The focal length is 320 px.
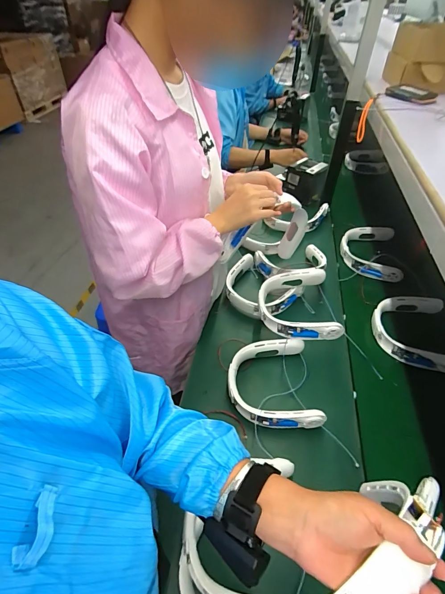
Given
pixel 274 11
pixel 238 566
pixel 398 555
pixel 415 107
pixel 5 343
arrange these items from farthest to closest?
1. pixel 415 107
2. pixel 274 11
3. pixel 238 566
4. pixel 398 555
5. pixel 5 343

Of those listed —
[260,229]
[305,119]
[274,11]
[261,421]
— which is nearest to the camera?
[274,11]

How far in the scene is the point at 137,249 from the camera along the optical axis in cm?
53.3

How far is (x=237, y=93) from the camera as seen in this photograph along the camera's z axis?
1424mm

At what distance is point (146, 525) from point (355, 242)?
120.1 centimetres

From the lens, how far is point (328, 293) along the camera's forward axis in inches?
42.34

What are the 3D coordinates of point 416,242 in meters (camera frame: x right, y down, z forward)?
(0.699, -0.195, 1.166)

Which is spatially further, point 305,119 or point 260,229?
point 305,119

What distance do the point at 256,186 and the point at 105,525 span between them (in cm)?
59.2

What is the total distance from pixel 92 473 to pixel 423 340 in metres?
0.907

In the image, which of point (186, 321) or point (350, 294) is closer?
point (186, 321)

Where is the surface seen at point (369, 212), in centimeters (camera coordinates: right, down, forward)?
(81.2, -46.3, 178.5)

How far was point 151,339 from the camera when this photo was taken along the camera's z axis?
815 mm

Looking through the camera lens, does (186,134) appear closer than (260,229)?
Yes

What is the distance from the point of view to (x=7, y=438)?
0.630 feet

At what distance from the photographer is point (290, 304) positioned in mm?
1011

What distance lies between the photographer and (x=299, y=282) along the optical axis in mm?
949

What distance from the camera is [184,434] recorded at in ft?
1.241

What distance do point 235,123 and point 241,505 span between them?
1503mm

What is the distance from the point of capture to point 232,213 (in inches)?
26.18

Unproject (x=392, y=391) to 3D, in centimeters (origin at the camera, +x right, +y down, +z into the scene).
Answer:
(41.8, 23.4, 79.8)

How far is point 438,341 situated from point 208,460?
2.582 feet

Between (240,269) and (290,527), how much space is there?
0.807 metres
